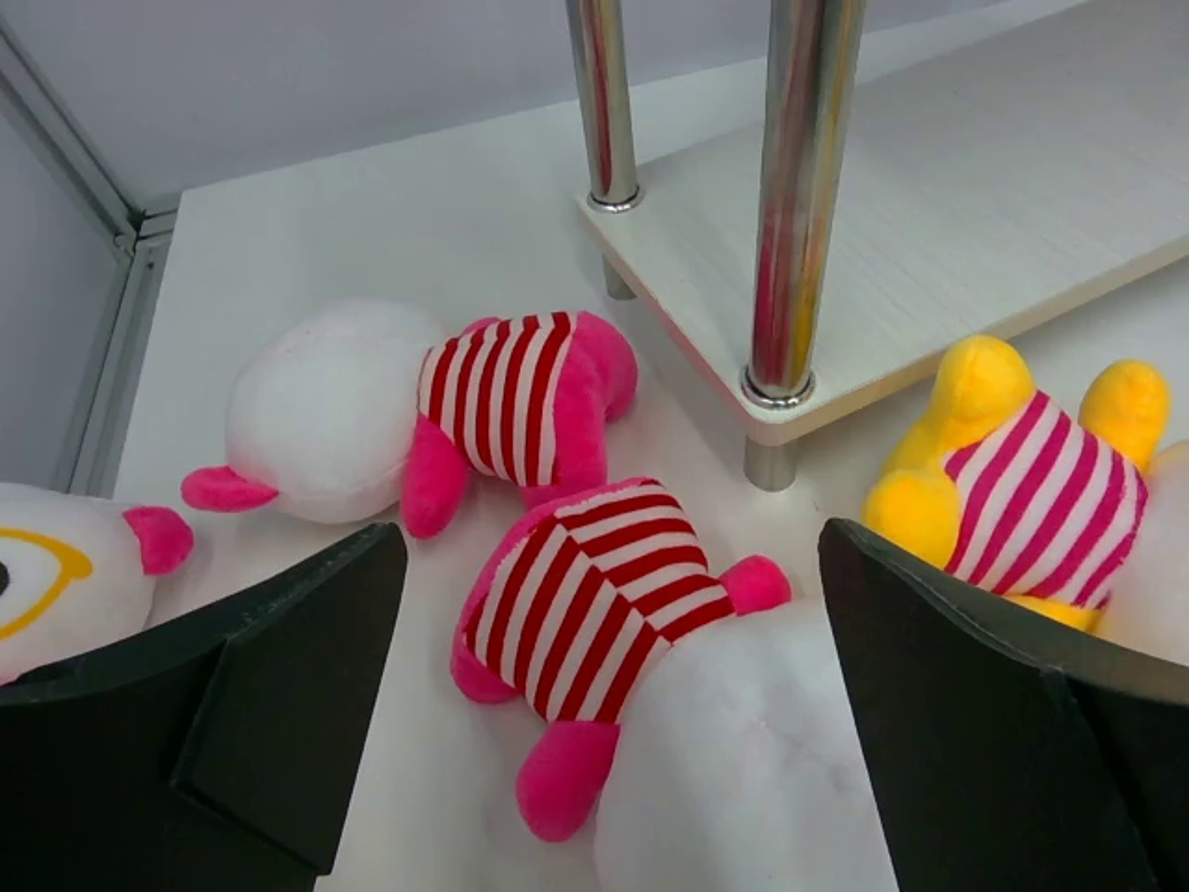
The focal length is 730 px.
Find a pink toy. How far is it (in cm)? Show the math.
Location: (337, 437)
Edges: (229, 409), (602, 430)
Span in pixels = sqrt((602 - 229)^2 + (430 - 409)^2) = 374 px
Actual span ≈ 16.8 cm
Distance = focal length * actual span / span in pixels = 730 * 16.8 / 374 = 32.8 cm
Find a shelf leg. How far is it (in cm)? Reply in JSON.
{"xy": [810, 32], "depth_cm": 18.4}
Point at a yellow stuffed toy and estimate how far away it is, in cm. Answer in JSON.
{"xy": [1017, 497], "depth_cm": 25.7}
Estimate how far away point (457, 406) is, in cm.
31.3
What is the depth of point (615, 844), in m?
0.207
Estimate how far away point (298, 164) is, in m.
0.585
